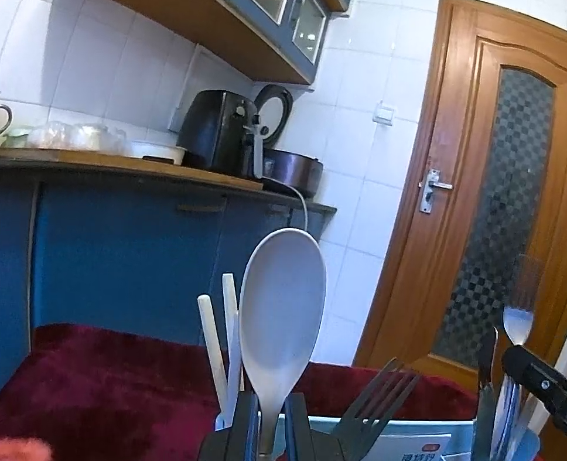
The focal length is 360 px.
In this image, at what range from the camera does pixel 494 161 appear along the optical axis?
1.261 metres

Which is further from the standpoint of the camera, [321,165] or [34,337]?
[321,165]

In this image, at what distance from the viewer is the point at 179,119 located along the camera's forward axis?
1.294m

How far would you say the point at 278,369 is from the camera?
4.44 inches

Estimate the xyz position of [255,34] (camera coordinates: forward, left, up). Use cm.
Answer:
(110.2, 8.7, 67.5)

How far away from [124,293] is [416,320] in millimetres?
1158

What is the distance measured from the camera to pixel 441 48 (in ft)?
4.346

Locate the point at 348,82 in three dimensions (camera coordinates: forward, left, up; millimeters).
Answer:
(1507, -283, 672)

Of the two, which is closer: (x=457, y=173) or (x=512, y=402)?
(x=512, y=402)

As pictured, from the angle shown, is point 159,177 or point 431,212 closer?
point 159,177

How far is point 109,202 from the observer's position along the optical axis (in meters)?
0.520

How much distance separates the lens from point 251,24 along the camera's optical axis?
3.389 ft

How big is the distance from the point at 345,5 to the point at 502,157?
37.85 inches

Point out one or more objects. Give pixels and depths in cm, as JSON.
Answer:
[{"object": "white rice spoon", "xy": [282, 311], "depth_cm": 11.6}, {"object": "blue-and-white utensil holder", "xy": [417, 452], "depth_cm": 15.4}, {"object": "dark red flowered cloth", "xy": [95, 410], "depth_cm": 24.1}, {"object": "wooden door", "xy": [499, 212], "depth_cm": 125.7}, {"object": "dark fork", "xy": [375, 393], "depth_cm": 14.5}]

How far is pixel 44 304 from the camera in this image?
0.432 metres

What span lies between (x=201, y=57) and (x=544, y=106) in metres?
1.392

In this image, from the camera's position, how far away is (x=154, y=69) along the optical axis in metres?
1.115

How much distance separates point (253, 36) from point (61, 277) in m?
1.008
